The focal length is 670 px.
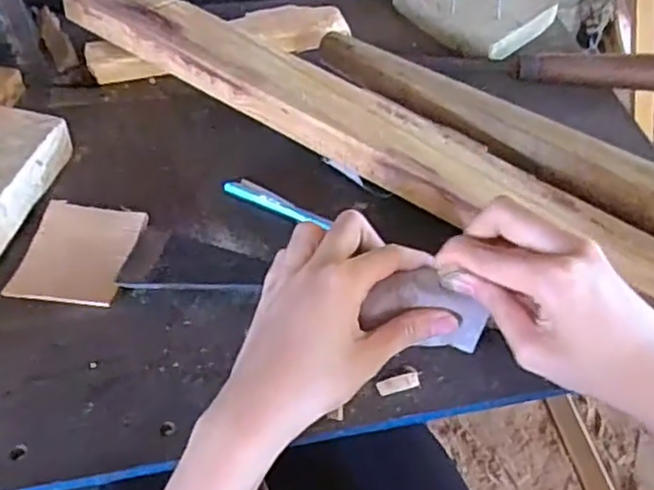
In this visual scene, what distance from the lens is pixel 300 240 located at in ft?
1.258

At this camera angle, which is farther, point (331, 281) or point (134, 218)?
point (134, 218)

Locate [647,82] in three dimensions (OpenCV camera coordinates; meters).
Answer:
(0.263, -0.133, 0.538)

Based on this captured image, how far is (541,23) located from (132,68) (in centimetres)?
35.4

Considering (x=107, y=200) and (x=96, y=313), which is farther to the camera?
(x=107, y=200)

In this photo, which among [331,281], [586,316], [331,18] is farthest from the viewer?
[331,18]

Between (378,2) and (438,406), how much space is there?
1.340 feet

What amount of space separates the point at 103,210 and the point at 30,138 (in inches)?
2.60

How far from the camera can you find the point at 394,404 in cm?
36.1

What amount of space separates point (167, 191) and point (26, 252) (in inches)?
3.74

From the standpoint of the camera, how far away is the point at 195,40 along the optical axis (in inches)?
19.48

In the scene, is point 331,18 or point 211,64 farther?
point 331,18

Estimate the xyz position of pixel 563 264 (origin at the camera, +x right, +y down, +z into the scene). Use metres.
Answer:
(0.108, 0.009, 0.299)

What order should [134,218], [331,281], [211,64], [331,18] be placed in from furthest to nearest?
[331,18] → [211,64] → [134,218] → [331,281]

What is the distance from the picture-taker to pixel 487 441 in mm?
1144

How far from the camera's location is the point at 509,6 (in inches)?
23.17

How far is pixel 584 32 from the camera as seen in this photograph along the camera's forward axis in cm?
152.6

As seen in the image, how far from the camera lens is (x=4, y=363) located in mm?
370

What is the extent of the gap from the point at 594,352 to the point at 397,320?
0.352ft

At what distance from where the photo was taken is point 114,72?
53.2cm

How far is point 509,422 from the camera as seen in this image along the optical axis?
118.1cm

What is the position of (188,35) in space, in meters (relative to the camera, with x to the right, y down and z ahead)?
(-0.097, -0.149, 0.495)

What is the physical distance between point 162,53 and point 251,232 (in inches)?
6.06
